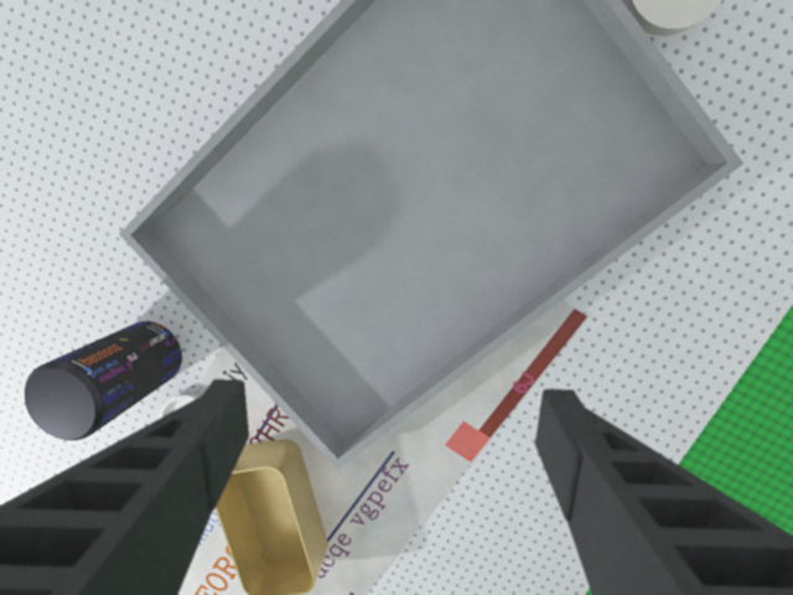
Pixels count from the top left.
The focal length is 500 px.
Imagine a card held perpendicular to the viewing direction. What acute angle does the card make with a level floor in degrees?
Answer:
15
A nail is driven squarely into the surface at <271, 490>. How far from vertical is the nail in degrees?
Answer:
0
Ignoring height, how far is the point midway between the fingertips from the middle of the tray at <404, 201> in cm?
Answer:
4.2
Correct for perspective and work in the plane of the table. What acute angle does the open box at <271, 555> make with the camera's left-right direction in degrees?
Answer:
77
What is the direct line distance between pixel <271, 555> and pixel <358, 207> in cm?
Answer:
38.1
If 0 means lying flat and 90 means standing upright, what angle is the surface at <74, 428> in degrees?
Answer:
0
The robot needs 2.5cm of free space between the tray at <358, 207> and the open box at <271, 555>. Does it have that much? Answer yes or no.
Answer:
Yes
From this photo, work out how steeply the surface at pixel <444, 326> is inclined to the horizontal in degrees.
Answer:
0
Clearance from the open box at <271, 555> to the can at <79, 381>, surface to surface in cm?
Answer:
9.5
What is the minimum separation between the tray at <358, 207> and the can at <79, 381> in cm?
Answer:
5.2
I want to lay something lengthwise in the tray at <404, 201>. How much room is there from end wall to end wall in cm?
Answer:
39.6
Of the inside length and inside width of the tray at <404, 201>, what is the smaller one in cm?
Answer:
26.9
